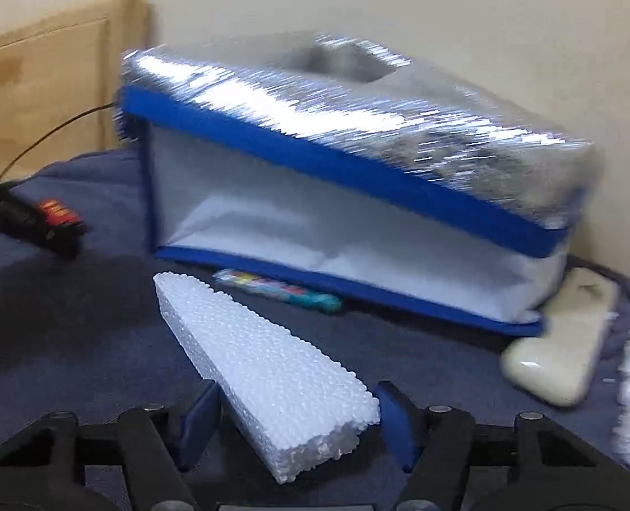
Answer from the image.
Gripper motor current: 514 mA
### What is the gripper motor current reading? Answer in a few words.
514 mA

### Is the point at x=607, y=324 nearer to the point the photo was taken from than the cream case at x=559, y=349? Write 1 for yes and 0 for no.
0

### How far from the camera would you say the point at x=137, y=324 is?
~219mm

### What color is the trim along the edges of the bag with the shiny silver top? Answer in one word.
Blue

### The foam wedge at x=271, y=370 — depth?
~140mm

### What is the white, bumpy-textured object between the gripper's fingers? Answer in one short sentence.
It is a piece of polystyrene foam.

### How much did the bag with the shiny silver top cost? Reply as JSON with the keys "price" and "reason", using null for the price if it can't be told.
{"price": null, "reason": "The photo does not show what the bag cost."}

